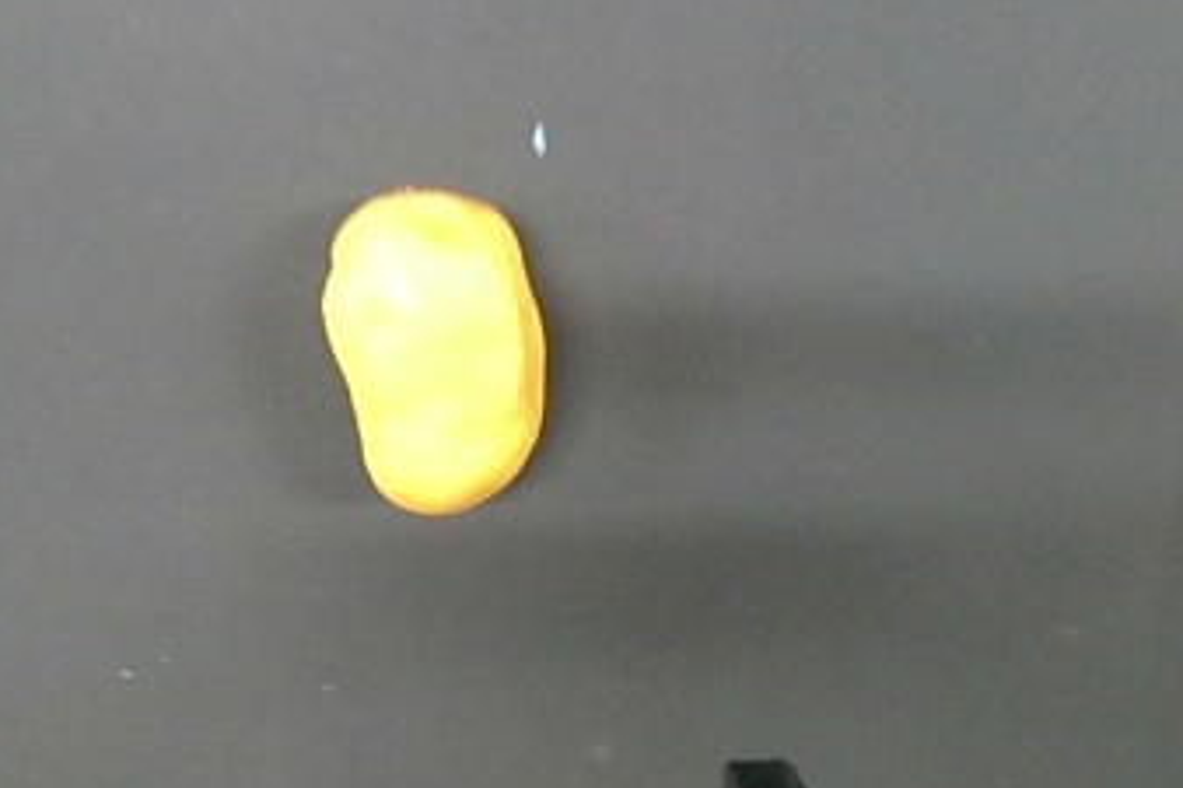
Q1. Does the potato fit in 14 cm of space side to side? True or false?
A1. True

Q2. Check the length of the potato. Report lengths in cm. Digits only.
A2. 9.4

